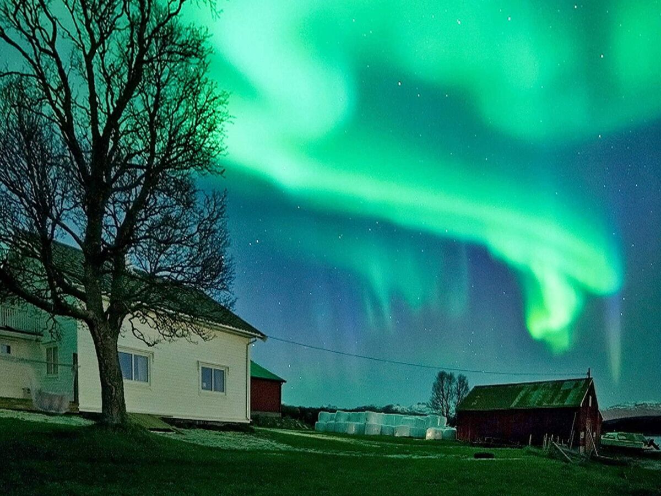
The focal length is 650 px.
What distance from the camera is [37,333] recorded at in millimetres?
24156

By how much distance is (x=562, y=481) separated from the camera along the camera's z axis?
1773cm

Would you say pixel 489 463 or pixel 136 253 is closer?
pixel 136 253

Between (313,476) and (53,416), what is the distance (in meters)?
9.88

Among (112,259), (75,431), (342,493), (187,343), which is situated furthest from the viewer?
(187,343)

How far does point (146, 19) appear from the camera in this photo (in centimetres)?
1620

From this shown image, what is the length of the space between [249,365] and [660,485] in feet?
58.9

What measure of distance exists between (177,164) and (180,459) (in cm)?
722

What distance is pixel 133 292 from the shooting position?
55.0 ft

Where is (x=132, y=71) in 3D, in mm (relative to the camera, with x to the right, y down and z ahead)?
(-5050, -4502, 16578)

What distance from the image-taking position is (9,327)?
23.7 meters

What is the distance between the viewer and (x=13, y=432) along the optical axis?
48.3 ft

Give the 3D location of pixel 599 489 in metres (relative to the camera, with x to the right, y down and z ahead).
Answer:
(7.16, 6.43, 17.34)

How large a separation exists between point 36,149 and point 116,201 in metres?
2.63

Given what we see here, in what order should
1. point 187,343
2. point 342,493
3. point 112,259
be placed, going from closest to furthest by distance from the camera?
point 342,493
point 112,259
point 187,343

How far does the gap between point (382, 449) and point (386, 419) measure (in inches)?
812

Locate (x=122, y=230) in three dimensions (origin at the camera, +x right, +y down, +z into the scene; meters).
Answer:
(-5.27, -0.45, 16.47)

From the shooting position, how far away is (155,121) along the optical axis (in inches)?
653

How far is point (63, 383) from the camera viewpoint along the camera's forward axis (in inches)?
883

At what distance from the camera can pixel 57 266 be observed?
1605 cm

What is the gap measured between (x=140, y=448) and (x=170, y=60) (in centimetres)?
964

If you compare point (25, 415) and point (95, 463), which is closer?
point (95, 463)

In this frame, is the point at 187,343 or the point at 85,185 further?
the point at 187,343
